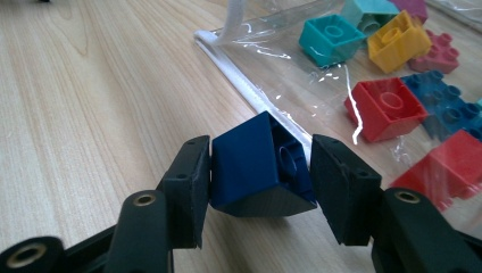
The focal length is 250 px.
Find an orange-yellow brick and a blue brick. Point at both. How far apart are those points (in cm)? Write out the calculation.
Orange-yellow brick: pixel (399, 42), depth ≈ 16.8 cm
Blue brick: pixel (332, 39), depth ≈ 17.3 cm
Difference across the image ≈ 4.4 cm
Depth difference = 17.3 - 16.8 = 0.5 cm
Total distance = sqrt(difference across the image^2 + depth difference^2) = sqrt(4.4^2 + 0.5^2) = 4.4 cm
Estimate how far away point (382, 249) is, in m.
0.065
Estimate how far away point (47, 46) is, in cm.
17.4
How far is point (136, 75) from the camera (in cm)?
16.6
